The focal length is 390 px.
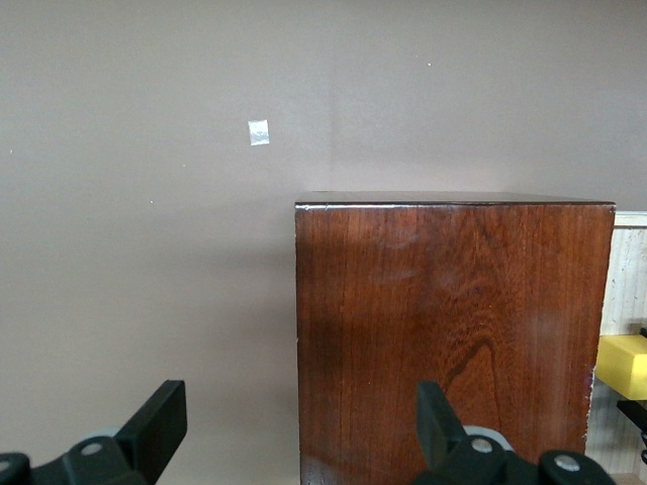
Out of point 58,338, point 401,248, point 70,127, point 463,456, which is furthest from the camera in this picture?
point 58,338

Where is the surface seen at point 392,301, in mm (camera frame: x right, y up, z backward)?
(54, -45, -321)

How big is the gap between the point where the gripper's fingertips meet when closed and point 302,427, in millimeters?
200

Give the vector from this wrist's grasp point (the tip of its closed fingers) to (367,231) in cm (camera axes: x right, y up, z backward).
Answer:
(4.3, 7.4, -14.6)

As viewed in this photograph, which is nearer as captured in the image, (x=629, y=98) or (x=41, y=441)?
(x=629, y=98)

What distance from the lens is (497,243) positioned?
31.4 centimetres

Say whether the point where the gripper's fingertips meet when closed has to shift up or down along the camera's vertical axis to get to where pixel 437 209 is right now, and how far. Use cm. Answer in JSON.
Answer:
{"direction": "up", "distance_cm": 9.2}

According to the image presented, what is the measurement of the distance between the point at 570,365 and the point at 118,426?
584mm

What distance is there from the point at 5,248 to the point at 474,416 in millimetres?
603

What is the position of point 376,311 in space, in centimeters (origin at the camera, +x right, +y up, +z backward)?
(4.1, -5.3, -32.2)

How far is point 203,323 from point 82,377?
0.194 metres

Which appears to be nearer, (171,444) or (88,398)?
(171,444)

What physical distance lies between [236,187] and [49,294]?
0.977 ft

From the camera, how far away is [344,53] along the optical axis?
1.584 ft

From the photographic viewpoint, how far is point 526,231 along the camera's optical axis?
313 mm

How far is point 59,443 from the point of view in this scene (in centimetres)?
56.7

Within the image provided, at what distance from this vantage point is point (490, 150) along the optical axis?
1.664 feet

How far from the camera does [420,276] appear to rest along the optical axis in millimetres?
318

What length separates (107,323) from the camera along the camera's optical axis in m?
0.538

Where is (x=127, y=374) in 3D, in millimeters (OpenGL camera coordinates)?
(-282, -181, -551)

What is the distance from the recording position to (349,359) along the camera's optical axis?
0.329 meters

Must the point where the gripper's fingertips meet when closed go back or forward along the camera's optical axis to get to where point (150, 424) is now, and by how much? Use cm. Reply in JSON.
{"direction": "back", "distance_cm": 4.2}

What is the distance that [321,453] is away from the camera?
0.344 meters

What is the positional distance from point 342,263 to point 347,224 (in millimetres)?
31

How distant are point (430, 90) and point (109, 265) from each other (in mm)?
479

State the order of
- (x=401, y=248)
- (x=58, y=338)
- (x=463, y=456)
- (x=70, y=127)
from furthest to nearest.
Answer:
(x=58, y=338), (x=70, y=127), (x=401, y=248), (x=463, y=456)
